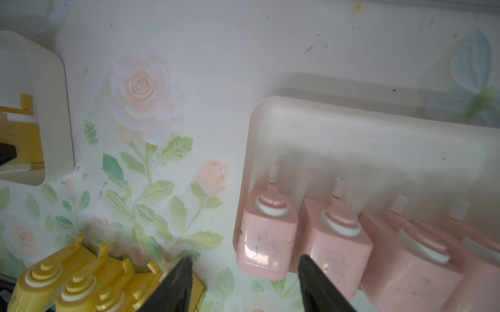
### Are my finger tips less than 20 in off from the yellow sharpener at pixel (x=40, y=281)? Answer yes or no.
Yes

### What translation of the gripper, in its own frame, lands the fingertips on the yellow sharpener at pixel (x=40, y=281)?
11.2 in to the left; 6.1 in down; 3.2 in forward

